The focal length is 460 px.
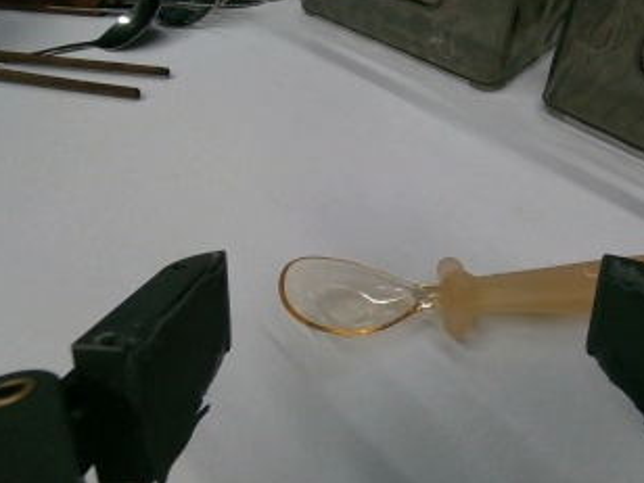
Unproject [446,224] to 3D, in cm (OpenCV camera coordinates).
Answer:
(4.6, -0.6, 16.6)

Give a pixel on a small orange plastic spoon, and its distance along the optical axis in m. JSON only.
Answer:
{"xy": [350, 295], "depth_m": 0.153}

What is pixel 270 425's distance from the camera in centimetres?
13.0

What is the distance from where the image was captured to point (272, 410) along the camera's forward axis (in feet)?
0.435

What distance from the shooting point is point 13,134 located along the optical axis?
243mm

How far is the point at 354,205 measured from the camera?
7.03 inches

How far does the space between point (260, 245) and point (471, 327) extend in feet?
0.267

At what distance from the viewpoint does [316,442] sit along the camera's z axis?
125 mm

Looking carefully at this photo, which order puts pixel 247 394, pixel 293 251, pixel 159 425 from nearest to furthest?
pixel 159 425 → pixel 247 394 → pixel 293 251

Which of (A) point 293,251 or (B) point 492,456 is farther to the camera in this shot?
(A) point 293,251

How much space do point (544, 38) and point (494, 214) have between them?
0.114m

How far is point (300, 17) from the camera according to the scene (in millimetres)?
286

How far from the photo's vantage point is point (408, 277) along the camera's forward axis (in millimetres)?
154

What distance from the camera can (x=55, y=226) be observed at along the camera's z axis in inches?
7.68

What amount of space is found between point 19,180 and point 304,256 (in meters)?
0.143

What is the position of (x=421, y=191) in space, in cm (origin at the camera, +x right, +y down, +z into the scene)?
(4.0, -2.0, 17.8)

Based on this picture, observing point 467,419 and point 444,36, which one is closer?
point 467,419

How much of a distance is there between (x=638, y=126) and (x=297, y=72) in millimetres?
165
